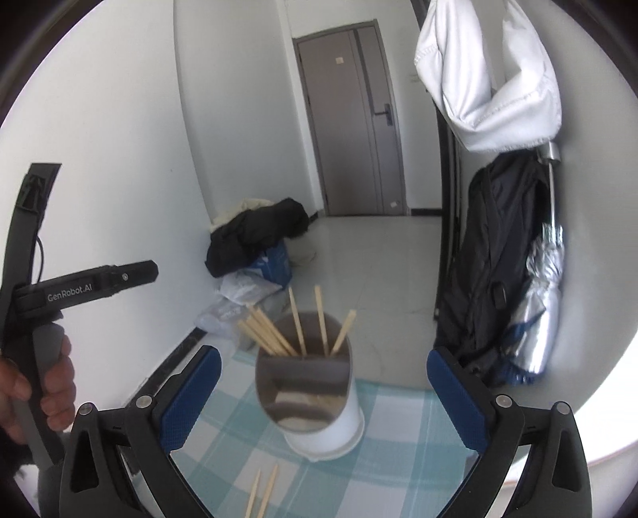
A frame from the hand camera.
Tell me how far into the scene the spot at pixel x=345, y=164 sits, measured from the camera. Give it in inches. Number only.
87.3
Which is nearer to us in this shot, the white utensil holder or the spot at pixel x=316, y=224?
white utensil holder
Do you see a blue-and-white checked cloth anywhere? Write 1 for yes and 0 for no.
1
